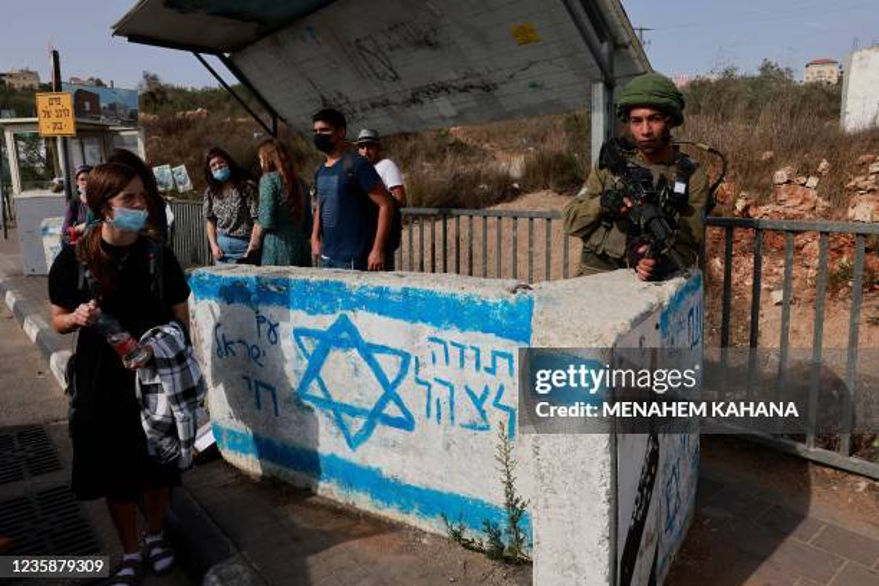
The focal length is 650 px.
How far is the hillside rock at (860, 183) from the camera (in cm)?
652.7
